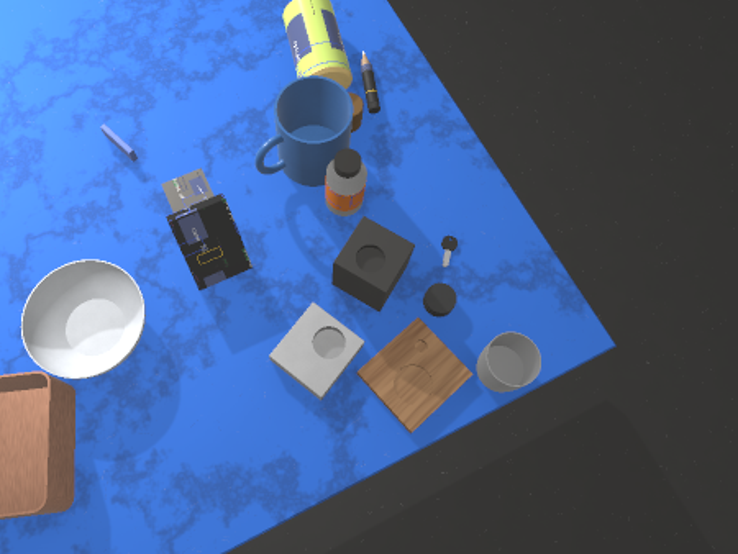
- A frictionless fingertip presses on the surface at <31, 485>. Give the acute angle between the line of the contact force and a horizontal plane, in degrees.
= 90
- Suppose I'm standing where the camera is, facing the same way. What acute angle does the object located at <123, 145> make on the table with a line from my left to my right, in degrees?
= 42
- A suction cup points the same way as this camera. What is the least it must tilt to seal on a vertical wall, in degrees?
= 71
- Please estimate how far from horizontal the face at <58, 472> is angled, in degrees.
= 90
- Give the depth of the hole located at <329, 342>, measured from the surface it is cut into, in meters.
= 0.013
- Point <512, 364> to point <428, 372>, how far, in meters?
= 0.094
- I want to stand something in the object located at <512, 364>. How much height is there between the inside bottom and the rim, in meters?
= 0.051
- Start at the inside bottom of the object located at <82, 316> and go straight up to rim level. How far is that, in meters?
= 0.043
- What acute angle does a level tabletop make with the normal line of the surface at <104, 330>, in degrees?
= 90
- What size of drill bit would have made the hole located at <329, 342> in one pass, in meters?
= 0.036
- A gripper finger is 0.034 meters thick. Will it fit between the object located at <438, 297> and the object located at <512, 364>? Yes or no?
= yes
